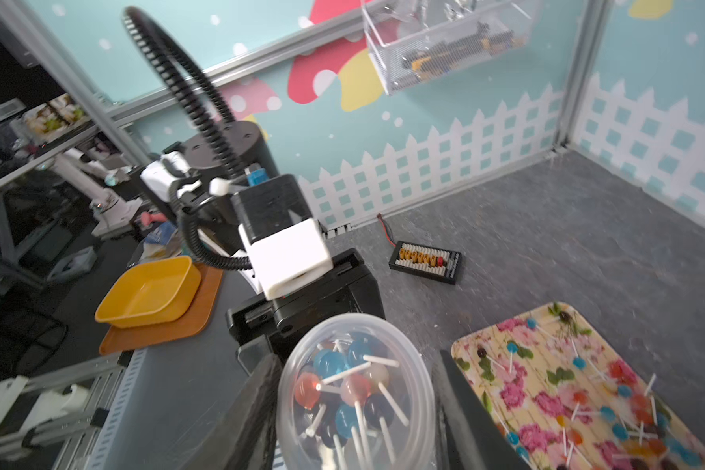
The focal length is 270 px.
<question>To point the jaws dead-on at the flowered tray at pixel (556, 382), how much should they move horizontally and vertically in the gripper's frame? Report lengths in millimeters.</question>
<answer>268 mm to the right / 236 mm down</answer>
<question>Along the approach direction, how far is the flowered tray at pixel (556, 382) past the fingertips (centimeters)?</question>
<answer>16.4 cm</answer>
